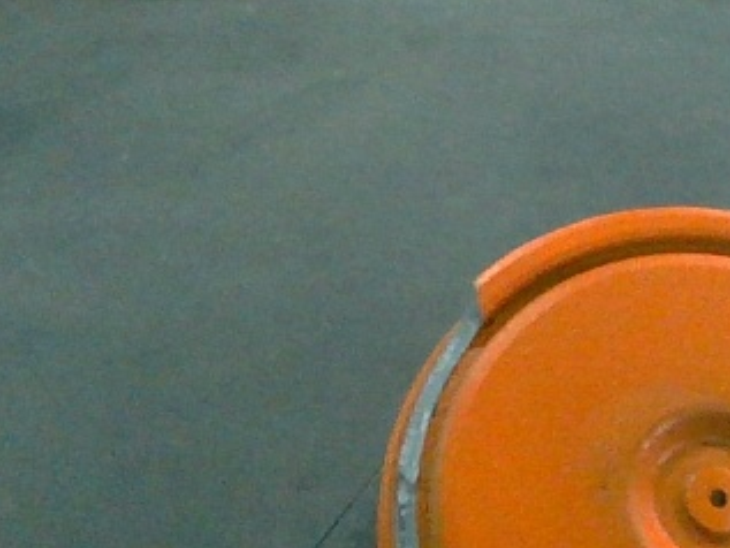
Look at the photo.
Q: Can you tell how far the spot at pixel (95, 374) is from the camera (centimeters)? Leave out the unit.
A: 49.3
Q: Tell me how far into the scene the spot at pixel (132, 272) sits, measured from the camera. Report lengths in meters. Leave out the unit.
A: 0.582
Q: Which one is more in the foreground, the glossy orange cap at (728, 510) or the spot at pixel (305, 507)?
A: glossy orange cap at (728, 510)
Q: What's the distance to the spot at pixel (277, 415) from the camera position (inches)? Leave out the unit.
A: 17.9
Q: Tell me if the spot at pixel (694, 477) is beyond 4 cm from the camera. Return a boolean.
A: true
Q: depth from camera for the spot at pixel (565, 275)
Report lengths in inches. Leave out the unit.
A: 2.7
